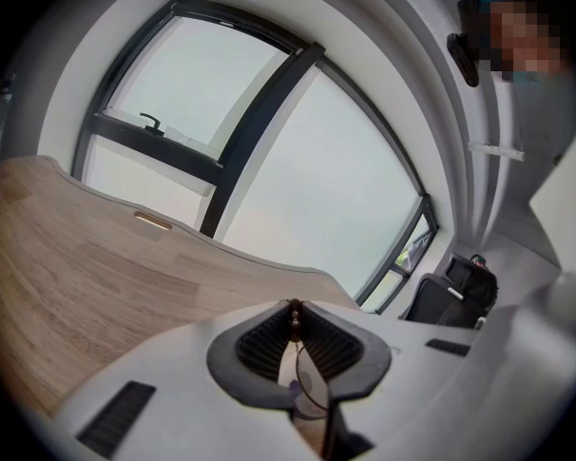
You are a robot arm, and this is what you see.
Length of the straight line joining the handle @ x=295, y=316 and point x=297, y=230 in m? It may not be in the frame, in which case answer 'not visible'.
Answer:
approx. 0.840 m
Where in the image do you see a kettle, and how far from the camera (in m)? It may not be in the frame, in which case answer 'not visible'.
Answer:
not visible
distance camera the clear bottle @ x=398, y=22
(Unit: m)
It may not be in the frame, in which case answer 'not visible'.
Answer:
not visible
